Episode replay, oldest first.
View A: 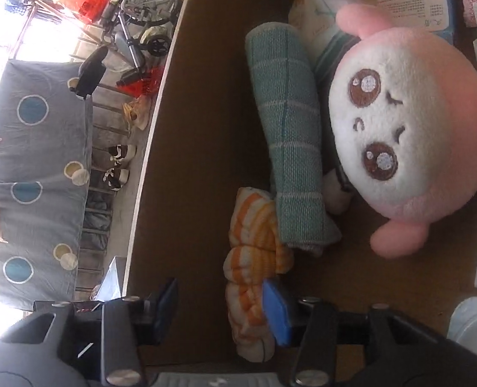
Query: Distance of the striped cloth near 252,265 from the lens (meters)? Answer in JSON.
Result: {"result_m": 0.217}
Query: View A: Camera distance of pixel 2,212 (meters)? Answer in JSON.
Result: {"result_m": 1.723}
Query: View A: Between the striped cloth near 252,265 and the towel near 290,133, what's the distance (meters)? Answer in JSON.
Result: {"result_m": 0.094}
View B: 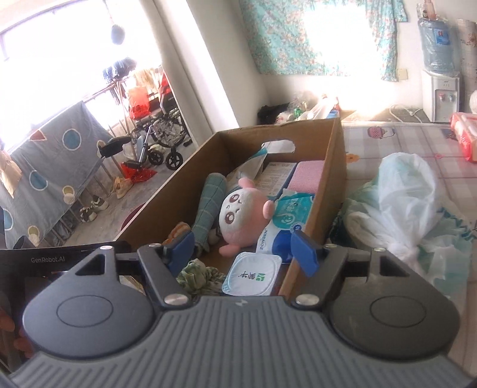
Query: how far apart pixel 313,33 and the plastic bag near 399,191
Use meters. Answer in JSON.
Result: {"result_m": 1.743}
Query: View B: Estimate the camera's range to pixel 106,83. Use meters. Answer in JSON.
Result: {"result_m": 2.002}
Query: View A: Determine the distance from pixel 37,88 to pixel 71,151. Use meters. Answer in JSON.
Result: {"result_m": 0.528}
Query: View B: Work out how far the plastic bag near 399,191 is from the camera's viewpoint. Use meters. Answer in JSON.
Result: {"result_m": 0.209}
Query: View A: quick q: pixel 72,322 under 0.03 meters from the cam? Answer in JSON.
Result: {"result": false}
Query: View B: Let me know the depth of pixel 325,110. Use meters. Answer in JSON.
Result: {"result_m": 1.581}
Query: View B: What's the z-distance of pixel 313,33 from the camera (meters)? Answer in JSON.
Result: {"result_m": 1.417}
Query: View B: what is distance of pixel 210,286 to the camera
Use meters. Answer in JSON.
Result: {"result_m": 0.300}
